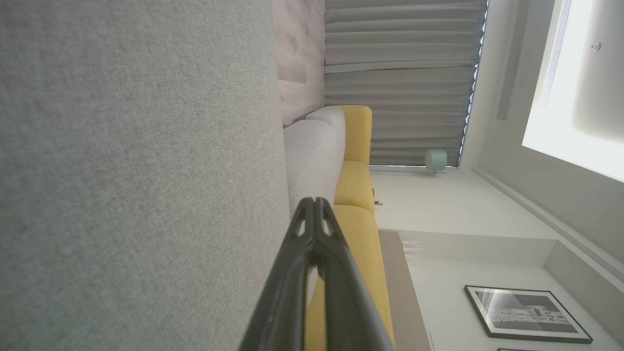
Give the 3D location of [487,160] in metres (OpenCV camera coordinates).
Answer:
(2.429, -0.353, 3.233)

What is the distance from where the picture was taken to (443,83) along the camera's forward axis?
3.21 m

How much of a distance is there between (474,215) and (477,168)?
5.240 feet

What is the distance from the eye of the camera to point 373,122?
3530mm

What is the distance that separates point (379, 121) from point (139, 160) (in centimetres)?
368.3

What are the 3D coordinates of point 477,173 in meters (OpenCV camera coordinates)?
(2.350, -0.175, 3.333)

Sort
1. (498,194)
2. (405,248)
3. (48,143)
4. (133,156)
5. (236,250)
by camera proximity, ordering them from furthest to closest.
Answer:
(498,194), (405,248), (236,250), (133,156), (48,143)

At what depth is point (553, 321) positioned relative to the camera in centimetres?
140.8

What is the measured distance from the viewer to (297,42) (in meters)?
1.82

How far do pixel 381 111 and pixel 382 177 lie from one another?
993mm

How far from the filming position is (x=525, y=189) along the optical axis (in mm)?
2483

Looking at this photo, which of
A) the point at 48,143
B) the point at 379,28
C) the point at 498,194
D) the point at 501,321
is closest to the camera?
the point at 48,143

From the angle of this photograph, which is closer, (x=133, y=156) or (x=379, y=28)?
(x=133, y=156)

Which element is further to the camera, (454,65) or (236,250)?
(454,65)

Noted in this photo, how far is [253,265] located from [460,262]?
226.7cm

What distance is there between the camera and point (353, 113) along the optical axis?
2.75 meters

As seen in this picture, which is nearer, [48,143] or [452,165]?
[48,143]

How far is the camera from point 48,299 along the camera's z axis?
0.09 m

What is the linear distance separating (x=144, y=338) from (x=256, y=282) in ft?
0.46

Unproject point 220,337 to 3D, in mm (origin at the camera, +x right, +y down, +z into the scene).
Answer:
(-77, 127, 195)

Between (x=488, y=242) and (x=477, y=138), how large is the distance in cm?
206.3

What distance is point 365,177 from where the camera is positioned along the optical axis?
92.31 inches

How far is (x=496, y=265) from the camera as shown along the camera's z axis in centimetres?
193.7
